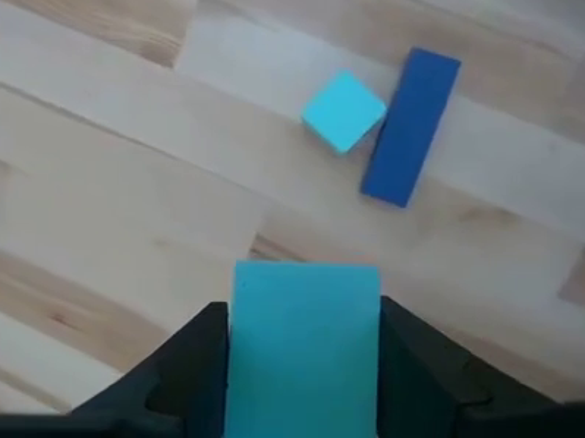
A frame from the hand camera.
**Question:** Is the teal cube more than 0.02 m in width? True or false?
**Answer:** true

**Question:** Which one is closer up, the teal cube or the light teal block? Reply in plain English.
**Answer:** The light teal block, I think.

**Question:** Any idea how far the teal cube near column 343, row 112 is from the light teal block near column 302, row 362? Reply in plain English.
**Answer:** Roughly 0.162 m in a straight line.

